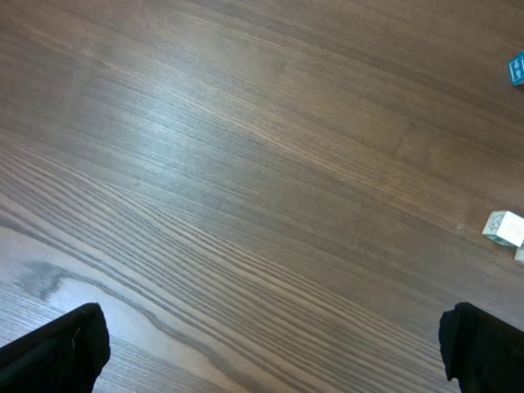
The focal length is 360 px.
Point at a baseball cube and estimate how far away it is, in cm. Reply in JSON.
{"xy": [505, 228], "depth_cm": 38.3}
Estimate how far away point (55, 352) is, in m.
0.075
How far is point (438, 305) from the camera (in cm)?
40.5
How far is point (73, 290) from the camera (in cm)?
40.1
